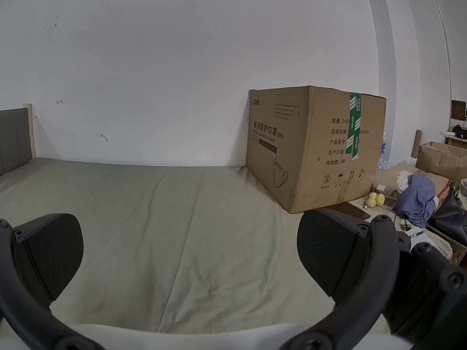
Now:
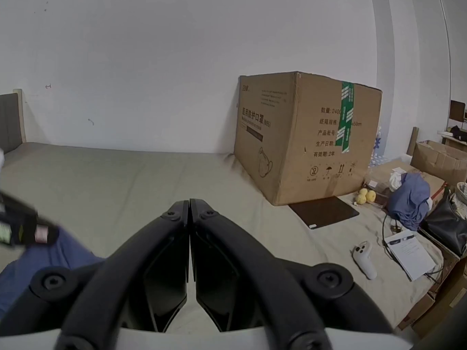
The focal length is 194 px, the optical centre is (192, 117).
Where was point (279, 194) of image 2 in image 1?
[295, 202]
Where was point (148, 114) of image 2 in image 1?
[161, 129]
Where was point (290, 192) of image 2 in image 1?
[305, 200]
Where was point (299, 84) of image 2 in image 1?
[312, 97]
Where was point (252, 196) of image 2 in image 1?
[269, 206]
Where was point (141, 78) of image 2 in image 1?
[154, 94]
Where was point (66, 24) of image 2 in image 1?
[76, 39]
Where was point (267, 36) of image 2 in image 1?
[274, 50]
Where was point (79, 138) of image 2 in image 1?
[91, 153]
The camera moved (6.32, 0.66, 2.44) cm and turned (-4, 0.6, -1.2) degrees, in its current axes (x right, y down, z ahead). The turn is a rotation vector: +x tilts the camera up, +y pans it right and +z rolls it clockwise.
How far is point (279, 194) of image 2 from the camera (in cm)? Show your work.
In image 1: (295, 202)
Lens distortion: too large to triangulate
Depth ≈ 64.0 cm
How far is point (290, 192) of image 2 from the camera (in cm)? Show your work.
In image 1: (305, 200)
Lens distortion: too large to triangulate
Depth ≈ 64.0 cm
